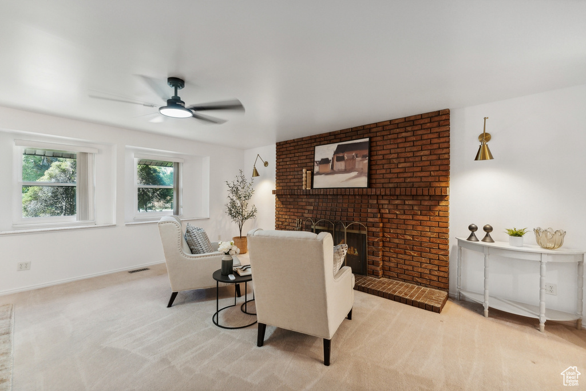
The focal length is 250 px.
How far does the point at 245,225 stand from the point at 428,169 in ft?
13.2

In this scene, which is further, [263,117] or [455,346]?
[263,117]

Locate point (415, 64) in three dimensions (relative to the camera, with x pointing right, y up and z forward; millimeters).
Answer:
(1016, 1084, 2098)

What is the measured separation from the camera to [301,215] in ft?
15.9

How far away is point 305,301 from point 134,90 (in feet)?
8.71

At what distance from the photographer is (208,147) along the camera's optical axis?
5.39 meters

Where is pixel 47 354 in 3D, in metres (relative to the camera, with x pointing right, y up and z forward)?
(-1.96, -1.26, 2.02)

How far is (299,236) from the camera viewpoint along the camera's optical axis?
5.94 ft

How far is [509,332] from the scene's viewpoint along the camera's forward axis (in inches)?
93.4

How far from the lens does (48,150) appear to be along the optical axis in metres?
3.76

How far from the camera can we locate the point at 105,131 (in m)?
4.00

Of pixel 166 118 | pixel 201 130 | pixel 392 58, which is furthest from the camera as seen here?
pixel 201 130

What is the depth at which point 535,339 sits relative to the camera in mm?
2262

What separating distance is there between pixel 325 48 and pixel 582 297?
336 cm

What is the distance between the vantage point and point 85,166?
4.06 m

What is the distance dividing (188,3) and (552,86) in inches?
131

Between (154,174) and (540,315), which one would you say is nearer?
(540,315)

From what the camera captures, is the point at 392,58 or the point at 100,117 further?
the point at 100,117

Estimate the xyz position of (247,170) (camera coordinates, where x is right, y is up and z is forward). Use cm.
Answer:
(-108, 60, 603)

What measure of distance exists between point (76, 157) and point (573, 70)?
613cm

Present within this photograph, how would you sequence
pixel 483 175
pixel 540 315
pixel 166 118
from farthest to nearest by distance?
pixel 166 118
pixel 483 175
pixel 540 315

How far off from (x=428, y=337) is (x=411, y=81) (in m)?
2.37

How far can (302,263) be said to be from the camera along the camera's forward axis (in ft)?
6.03
